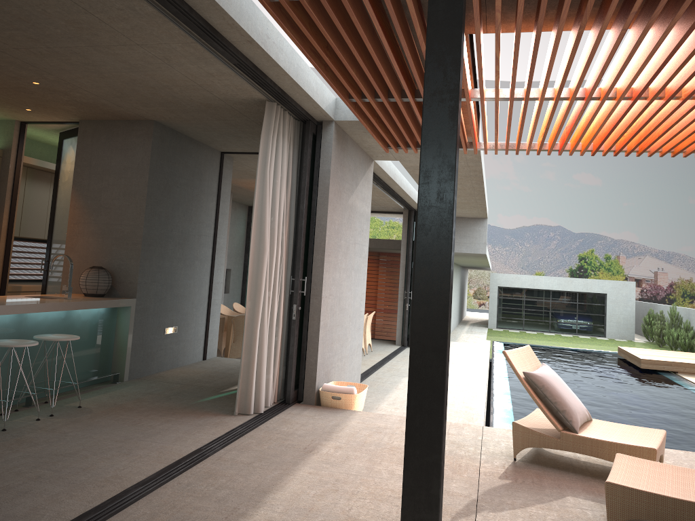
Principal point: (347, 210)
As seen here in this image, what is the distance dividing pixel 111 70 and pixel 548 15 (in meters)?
3.61

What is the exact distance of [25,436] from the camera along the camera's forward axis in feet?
14.4

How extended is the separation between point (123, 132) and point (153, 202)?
2.94 ft

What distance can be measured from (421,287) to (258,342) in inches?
153

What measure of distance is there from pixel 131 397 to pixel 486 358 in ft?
29.3

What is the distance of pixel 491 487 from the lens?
403 cm

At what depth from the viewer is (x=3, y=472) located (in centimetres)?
366

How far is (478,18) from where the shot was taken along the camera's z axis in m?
3.24

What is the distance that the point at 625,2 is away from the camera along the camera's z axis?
3192 millimetres

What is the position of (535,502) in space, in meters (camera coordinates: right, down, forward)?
(1.19, 1.85, 3.80)

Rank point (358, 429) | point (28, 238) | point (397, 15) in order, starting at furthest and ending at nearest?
1. point (28, 238)
2. point (358, 429)
3. point (397, 15)

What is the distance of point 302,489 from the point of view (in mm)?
3762

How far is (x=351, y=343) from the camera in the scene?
25.0 feet

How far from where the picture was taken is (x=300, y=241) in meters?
6.16

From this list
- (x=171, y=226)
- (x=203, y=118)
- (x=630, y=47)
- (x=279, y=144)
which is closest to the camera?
(x=630, y=47)

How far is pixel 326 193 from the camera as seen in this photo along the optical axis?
633cm

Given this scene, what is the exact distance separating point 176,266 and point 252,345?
8.04 ft

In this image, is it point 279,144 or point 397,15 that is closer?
point 397,15

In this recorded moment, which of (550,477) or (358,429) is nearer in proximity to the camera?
(550,477)

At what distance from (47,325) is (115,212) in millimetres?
1662

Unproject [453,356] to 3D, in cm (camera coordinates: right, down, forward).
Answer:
(230, 317, 1299)

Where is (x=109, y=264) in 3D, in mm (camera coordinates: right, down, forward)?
(-2718, 618, 6853)

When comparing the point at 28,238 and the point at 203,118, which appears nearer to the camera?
the point at 203,118
